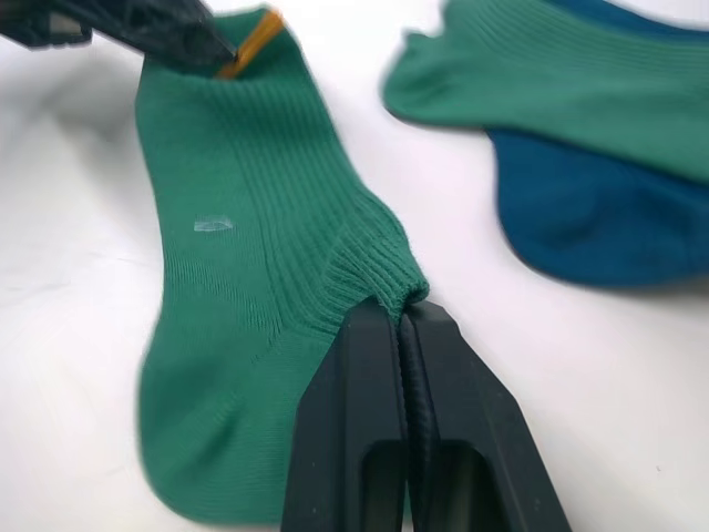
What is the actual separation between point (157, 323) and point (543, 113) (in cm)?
17.5

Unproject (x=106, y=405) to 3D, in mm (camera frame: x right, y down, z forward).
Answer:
(-72, 41, 126)

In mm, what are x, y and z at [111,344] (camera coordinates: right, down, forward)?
(-79, 26, 141)

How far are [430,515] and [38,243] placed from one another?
0.603 ft

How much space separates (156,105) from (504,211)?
0.483 feet

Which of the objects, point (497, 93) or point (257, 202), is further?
point (497, 93)

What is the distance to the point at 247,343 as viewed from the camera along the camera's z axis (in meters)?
0.119

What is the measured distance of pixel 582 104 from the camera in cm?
18.7

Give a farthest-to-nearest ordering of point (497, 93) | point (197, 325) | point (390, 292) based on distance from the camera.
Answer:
point (497, 93) > point (197, 325) > point (390, 292)

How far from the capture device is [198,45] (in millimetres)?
164

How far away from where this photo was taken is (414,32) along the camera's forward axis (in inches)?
9.49

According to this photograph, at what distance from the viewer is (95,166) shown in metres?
0.204

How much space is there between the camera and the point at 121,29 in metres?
0.171

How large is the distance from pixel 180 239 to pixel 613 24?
23.1 cm

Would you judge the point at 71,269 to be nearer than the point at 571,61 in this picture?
Yes

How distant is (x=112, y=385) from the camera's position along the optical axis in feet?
0.429

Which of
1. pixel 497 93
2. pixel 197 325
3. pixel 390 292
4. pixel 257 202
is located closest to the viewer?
pixel 390 292

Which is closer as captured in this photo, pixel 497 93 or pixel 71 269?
pixel 71 269

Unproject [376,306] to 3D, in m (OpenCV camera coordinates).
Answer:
(0.005, 0.008, 0.086)

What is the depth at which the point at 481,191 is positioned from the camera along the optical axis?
0.580ft

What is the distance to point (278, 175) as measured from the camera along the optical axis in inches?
6.27

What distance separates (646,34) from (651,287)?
0.478ft

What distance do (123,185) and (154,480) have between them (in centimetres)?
13.7
